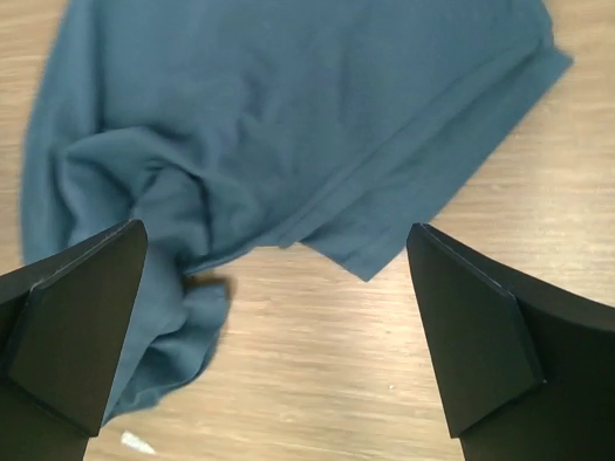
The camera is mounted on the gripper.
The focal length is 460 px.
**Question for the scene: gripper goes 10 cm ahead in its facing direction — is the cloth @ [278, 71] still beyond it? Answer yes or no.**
yes

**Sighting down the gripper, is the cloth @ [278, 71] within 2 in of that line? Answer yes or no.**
no

